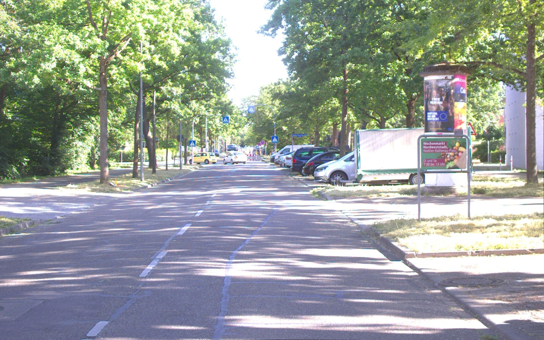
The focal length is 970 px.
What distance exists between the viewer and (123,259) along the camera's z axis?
1413cm

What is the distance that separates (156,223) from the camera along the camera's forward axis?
21.1 metres

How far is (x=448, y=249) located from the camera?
47.4 feet

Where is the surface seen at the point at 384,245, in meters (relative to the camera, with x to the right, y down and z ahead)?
(1.96, 1.34, 16.60)

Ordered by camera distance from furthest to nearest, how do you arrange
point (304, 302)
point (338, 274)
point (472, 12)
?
1. point (472, 12)
2. point (338, 274)
3. point (304, 302)

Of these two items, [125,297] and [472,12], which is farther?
[472,12]

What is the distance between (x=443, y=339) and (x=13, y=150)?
160ft

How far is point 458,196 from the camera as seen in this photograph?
29.6 m

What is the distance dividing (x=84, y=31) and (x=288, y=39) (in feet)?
37.9

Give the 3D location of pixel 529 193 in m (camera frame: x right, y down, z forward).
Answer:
(7.92, 0.83, 29.60)

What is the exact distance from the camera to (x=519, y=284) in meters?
11.4

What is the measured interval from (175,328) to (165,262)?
495cm

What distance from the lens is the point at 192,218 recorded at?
22590 millimetres

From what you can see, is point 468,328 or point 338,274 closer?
point 468,328

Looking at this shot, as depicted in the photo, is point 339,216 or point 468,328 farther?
point 339,216

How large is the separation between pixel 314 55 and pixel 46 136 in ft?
76.9

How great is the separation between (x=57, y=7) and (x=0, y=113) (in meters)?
16.8

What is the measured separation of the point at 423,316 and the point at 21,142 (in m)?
53.3

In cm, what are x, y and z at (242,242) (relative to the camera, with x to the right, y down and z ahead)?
(-46, 127, 1641)

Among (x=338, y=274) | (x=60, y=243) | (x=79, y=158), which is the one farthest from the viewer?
(x=79, y=158)

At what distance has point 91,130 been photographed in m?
72.4

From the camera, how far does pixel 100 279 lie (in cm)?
1186

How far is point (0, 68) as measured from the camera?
148ft
